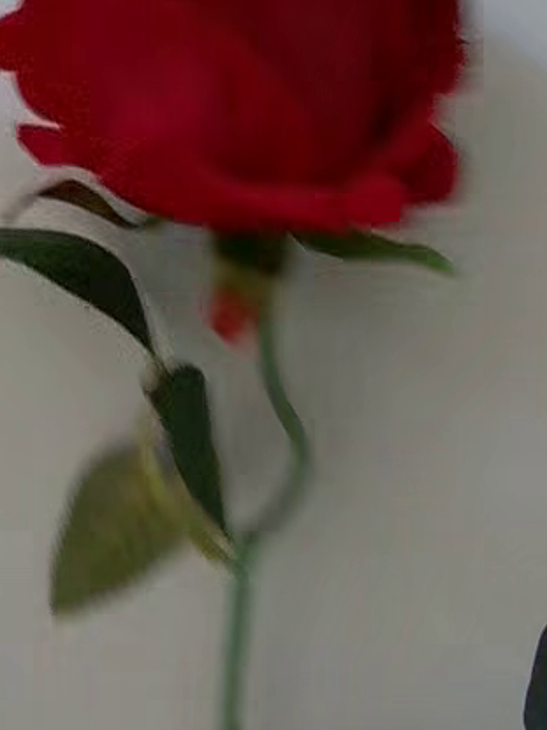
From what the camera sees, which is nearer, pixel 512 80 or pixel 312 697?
pixel 512 80

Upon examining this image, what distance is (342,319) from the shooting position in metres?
0.173

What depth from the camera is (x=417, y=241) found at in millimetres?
169

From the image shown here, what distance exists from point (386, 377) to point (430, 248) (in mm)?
34

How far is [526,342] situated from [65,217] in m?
0.118

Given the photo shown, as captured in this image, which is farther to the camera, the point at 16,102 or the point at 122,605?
the point at 122,605

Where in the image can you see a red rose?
(248, 43)

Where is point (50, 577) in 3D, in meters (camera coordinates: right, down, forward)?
(-0.060, 0.057, 0.187)

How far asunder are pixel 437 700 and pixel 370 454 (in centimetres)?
7.7

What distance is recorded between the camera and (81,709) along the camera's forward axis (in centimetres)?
19.8

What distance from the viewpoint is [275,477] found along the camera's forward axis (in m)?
0.183

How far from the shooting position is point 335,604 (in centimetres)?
19.4

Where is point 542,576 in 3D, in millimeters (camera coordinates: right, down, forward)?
(72, 57, 196)

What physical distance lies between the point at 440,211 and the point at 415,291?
0.020m

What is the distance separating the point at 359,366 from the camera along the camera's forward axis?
17.6 centimetres

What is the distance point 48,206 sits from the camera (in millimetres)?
161

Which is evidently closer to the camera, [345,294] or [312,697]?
[345,294]

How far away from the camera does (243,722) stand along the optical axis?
0.663 feet
